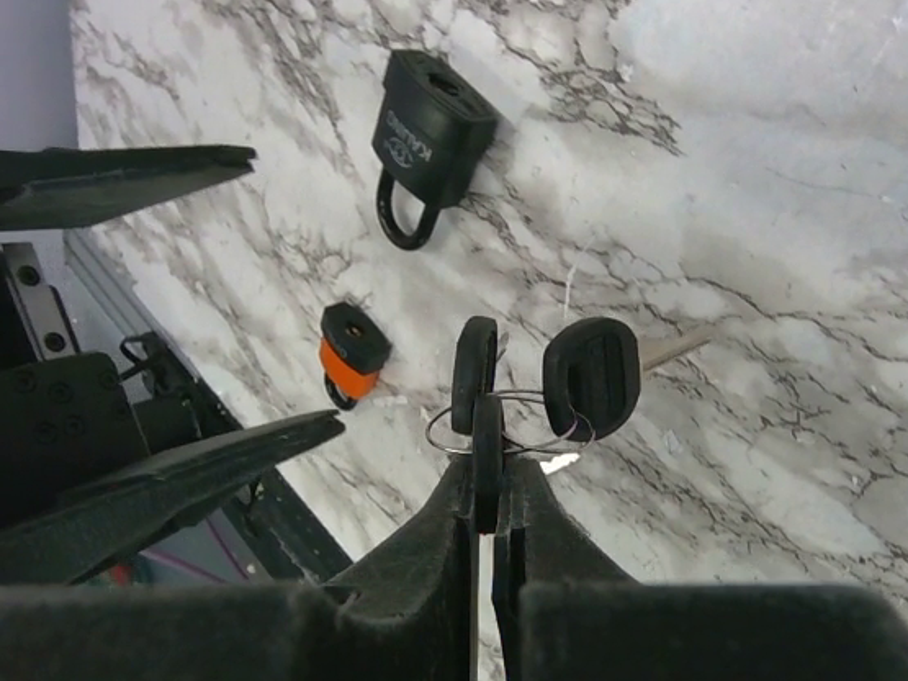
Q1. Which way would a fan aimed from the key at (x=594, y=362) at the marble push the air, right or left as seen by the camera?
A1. right

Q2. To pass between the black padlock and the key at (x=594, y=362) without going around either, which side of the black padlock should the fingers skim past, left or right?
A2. right

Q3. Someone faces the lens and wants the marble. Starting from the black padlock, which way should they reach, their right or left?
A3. left

